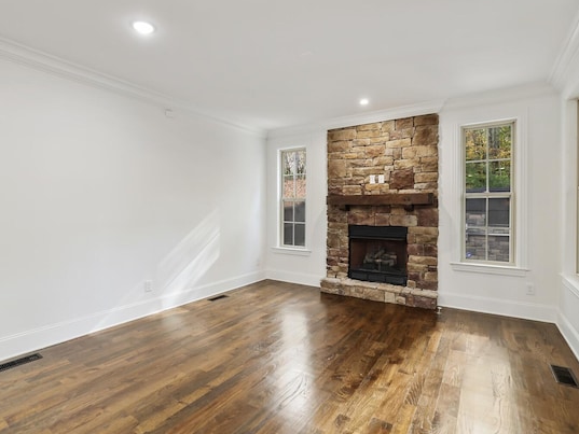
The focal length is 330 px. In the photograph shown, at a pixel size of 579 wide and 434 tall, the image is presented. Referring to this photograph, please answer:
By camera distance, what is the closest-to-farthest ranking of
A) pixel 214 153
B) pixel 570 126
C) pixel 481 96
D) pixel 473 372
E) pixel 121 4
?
1. pixel 121 4
2. pixel 473 372
3. pixel 570 126
4. pixel 481 96
5. pixel 214 153

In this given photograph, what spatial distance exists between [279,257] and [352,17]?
420 centimetres

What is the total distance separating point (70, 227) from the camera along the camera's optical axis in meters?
3.27

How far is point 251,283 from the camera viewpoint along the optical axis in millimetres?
5717

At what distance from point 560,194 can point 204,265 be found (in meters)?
4.51

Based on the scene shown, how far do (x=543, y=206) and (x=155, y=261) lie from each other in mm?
4691

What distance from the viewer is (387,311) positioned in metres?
4.32

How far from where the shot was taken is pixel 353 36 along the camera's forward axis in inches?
108

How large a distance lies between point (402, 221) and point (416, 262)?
23.6 inches

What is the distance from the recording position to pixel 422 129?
15.3 ft

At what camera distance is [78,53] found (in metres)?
2.97

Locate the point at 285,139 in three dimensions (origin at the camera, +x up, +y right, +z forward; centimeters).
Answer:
(138, -9, 593)

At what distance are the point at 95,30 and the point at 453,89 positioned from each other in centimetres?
380

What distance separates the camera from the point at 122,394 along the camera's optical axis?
2325mm

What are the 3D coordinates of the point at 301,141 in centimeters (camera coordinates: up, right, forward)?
(130, 20, 574)

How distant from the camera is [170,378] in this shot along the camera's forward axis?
2555 millimetres

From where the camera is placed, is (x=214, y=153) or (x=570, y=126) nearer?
(x=570, y=126)

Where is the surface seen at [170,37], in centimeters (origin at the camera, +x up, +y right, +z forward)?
(149, -98, 271)

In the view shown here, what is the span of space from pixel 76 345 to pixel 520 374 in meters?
3.91

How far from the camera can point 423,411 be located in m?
2.20

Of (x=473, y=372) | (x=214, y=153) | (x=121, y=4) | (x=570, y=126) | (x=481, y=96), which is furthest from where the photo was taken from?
(x=214, y=153)

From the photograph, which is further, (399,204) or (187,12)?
(399,204)
